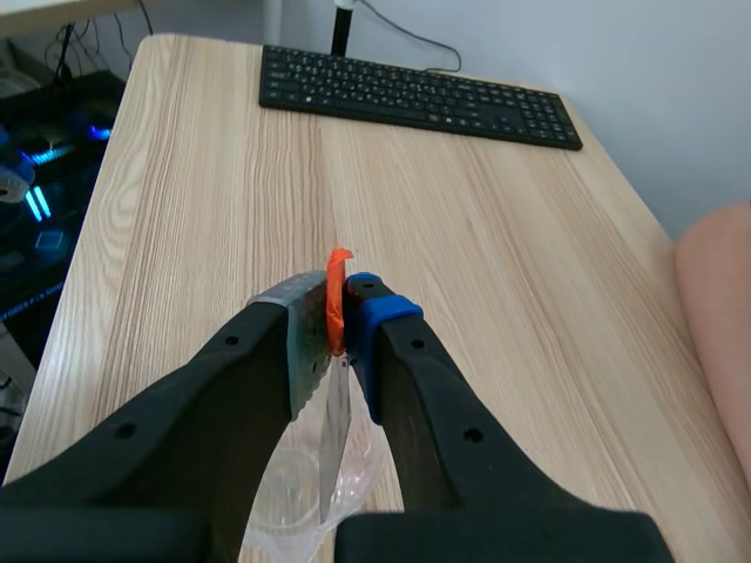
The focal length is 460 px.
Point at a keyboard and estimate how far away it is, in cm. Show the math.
Pixel: (415, 95)
Edge pixels: (261, 75), (571, 120)
Size in pixels = sqrt((571 - 261)^2 + (120 - 75)^2) = 313 px
Actual size: about 40.9 cm
Distance from the camera = focal length * actual size / size in pixels = 460 * 40.9 / 313 = 60.1 cm
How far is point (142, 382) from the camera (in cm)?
29.0
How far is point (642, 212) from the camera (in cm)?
54.5
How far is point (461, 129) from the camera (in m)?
0.56
